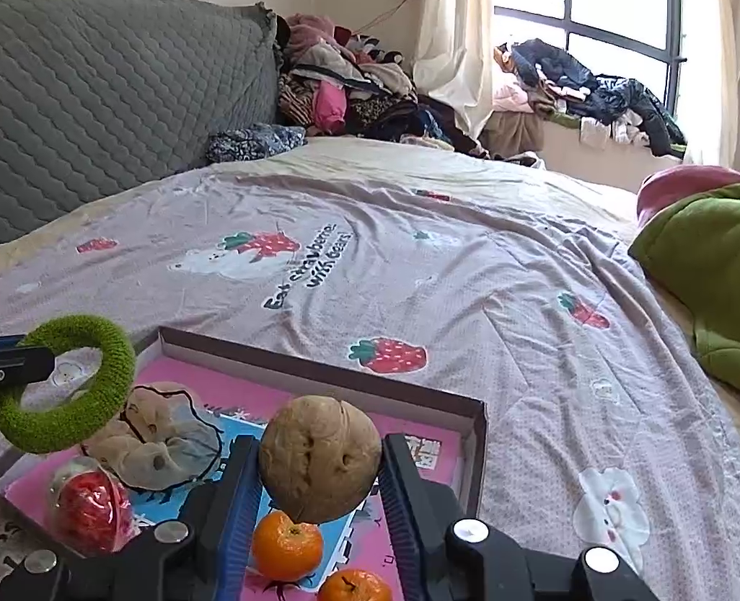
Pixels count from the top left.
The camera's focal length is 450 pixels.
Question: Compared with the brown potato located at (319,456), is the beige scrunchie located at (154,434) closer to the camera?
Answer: No.

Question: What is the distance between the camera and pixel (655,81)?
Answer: Roughly 251.9 cm.

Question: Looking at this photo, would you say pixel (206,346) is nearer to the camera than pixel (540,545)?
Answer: No.

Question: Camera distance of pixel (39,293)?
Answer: Its depth is about 45.9 cm.

